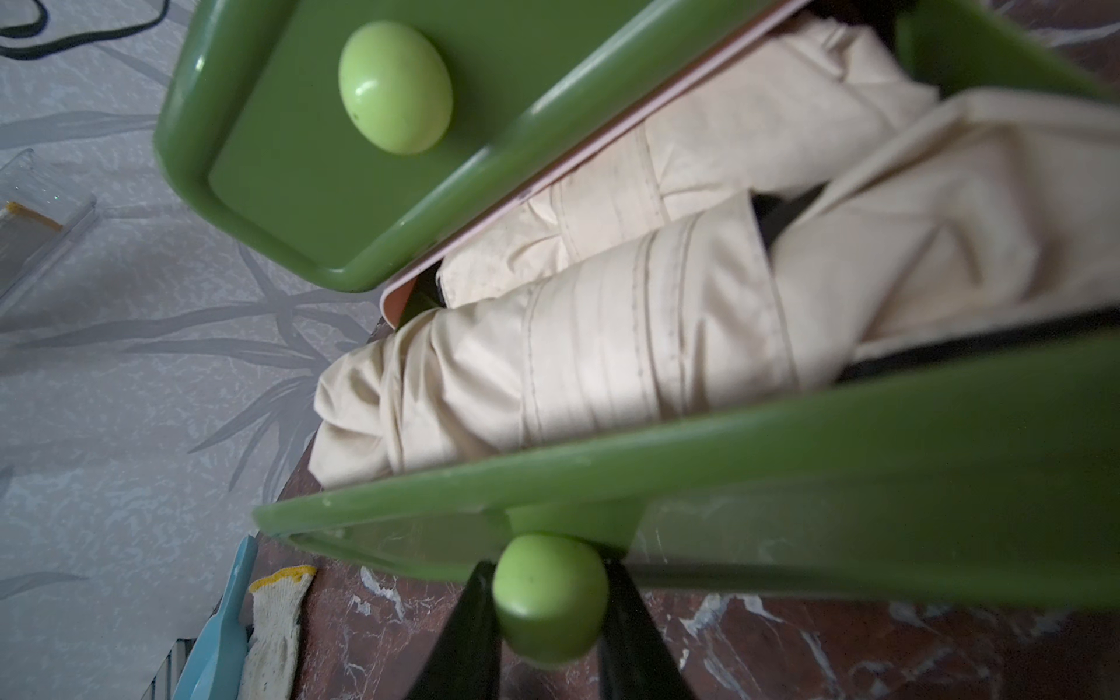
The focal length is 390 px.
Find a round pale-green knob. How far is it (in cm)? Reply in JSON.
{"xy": [394, 83], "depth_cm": 8.1}
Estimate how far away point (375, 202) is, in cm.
12.4
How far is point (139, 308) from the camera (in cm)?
50.6
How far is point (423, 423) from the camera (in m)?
0.087
